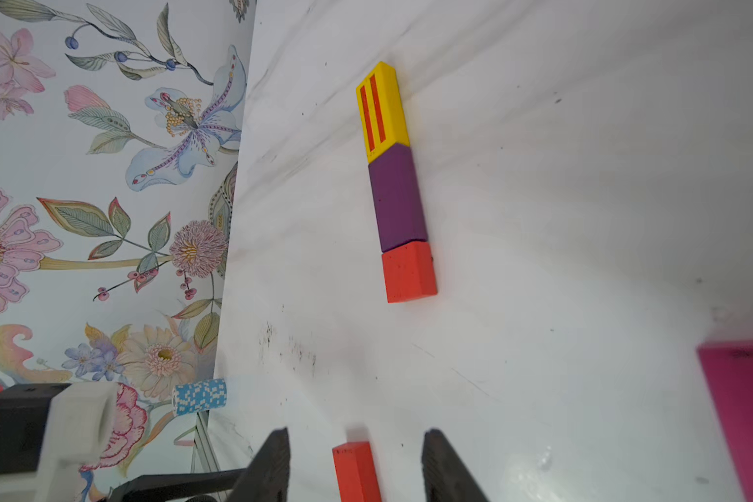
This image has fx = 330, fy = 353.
> Compute the x-y correction (end-effector frame, no approach) needed to point the gripper at the striped yellow block at (x=381, y=108). Measure in centimetres. Count right and down as positive.
(1.7, -7.7)
> Suppose you drive the end effector forward by 30 centimeters. Would you still come up short of the striped yellow block at (x=381, y=108)? Return a boolean.
False
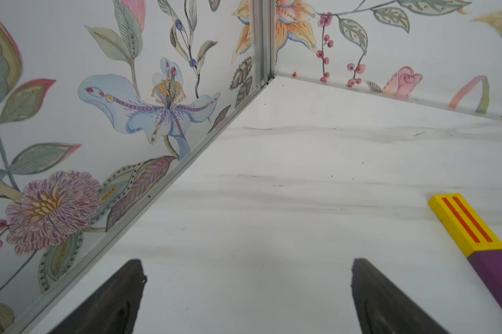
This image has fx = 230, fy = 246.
> Suppose you drive the end effector forward by 20 centimeters. Would you still come up short of the yellow red-striped wooden block at (x=465, y=223)? Return a boolean.
False
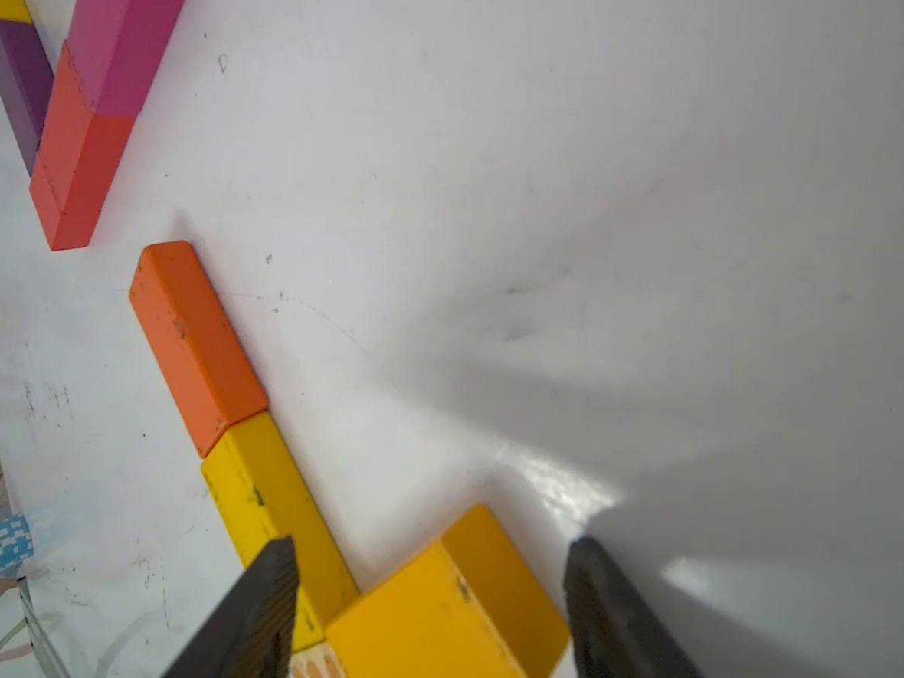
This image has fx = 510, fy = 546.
> Suppose you drive the end effector forward by 6.1 centimeters. Would you still come up short of the yellow block at (x=267, y=502)? Return a boolean.
False
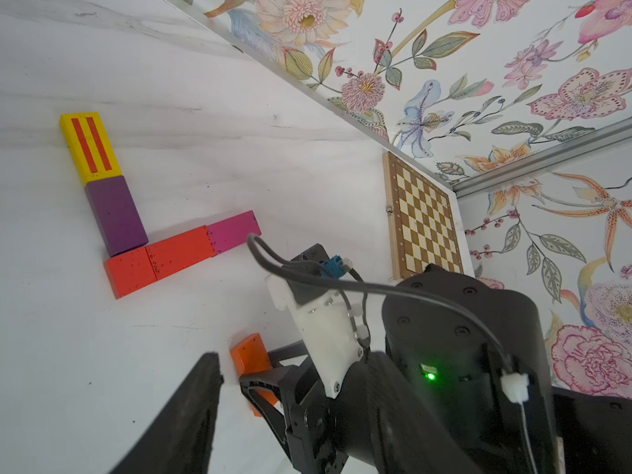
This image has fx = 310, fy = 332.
> Suppose you drive the end effector forward by 9 centimeters. Would you still come up short of the purple block at (x=116, y=214)? Return a boolean.
True
